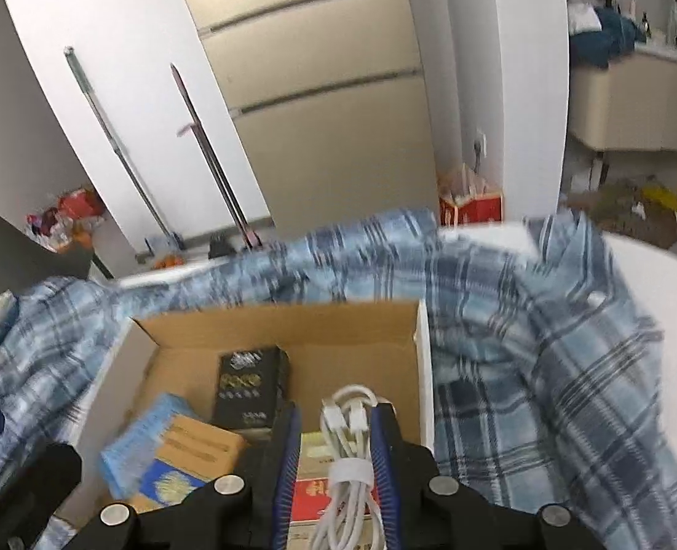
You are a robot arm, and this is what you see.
Looking at this photo, what's the depth of the surface at (96,400)? Use meters.
The camera is 0.234 metres from the surface at (96,400).

Looking at this photo, what's the depth of the surface at (564,501)? Use meters.
Around 0.153 metres.

Give the depth of the surface at (65,151) relative to the camera. Use meters.
I'd say 2.593 metres.

Would the surface at (224,223) be more than 0.9 metres from the camera in this shot? Answer yes or no.
yes

Of the surface at (250,370) and the surface at (540,352), which has the smaller depth?
The nearer one is the surface at (540,352).

Let me know the depth of the surface at (106,461). Use meters.
Around 0.209 metres.

